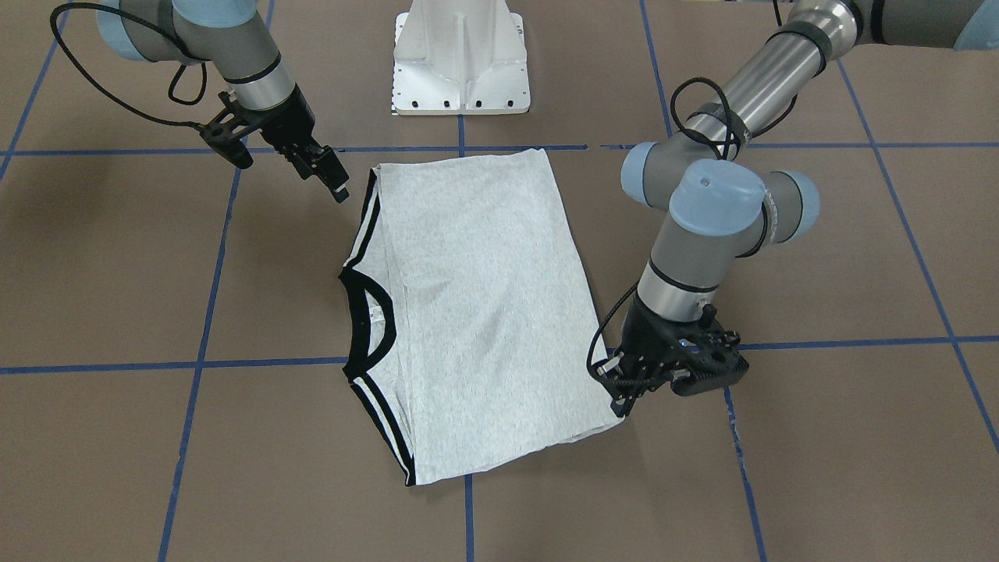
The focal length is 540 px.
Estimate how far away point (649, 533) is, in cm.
73.9
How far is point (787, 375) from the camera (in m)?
0.846
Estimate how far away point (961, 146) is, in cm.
106.3
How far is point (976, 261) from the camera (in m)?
0.951
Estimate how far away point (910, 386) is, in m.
0.846
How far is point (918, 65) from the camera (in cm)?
114.8
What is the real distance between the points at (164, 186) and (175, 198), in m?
0.034
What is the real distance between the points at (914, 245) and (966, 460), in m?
0.370
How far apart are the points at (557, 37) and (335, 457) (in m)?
0.918
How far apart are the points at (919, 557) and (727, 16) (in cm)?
106.9
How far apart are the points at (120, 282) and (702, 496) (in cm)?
94.5
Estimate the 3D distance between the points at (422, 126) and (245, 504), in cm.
69.1
